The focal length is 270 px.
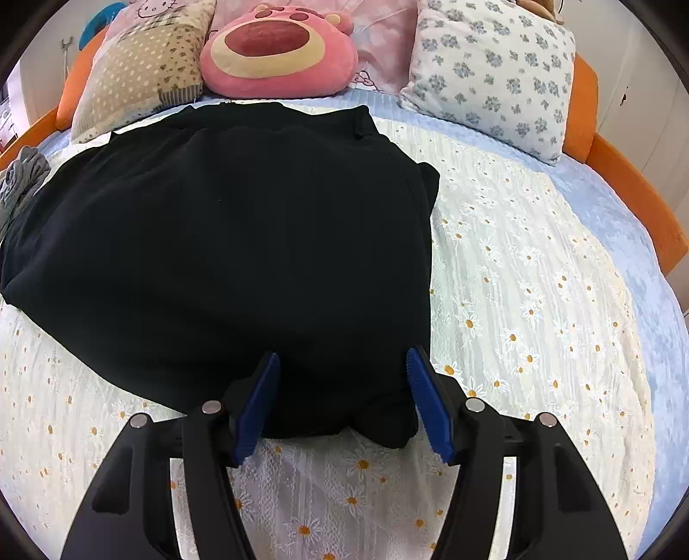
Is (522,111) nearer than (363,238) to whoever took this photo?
No

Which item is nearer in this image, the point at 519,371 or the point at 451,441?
the point at 451,441

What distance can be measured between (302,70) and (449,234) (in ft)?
1.372

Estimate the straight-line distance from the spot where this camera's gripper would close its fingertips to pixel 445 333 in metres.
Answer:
0.057

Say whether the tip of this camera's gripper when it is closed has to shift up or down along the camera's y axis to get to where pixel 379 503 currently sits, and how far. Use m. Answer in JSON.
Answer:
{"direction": "down", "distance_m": 0.059}

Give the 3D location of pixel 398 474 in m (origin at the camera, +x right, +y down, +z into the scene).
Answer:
(0.024, 0.085, 0.096)

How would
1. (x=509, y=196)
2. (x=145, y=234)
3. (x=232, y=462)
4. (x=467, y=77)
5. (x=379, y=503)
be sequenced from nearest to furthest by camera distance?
(x=232, y=462) < (x=379, y=503) < (x=145, y=234) < (x=509, y=196) < (x=467, y=77)

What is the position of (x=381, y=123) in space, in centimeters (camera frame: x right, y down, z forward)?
(5.3, -23.7, 32.9)

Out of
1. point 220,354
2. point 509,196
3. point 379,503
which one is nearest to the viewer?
point 379,503

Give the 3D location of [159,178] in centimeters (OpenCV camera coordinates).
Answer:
(-15.7, -9.2, 16.9)

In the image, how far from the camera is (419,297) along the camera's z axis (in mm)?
136

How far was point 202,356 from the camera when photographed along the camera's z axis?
0.112m

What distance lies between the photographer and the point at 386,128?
321mm

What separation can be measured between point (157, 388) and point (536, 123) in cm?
68.9

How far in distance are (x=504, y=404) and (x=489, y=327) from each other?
48 millimetres

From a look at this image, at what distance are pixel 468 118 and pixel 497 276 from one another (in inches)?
17.94

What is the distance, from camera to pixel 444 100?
0.405m

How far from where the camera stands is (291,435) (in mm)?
103

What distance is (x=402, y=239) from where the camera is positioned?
15.2 centimetres

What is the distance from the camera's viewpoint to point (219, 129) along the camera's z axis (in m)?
0.214

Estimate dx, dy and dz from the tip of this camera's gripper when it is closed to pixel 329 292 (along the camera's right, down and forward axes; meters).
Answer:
(-0.009, -0.034, 0.001)

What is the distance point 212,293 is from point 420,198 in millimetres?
148

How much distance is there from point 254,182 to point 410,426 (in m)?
0.175

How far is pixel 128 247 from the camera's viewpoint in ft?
0.427

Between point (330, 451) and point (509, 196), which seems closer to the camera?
point (330, 451)

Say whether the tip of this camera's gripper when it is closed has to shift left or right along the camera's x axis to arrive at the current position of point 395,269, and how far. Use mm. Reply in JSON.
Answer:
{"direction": "right", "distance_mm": 26}

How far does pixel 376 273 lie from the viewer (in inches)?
5.47
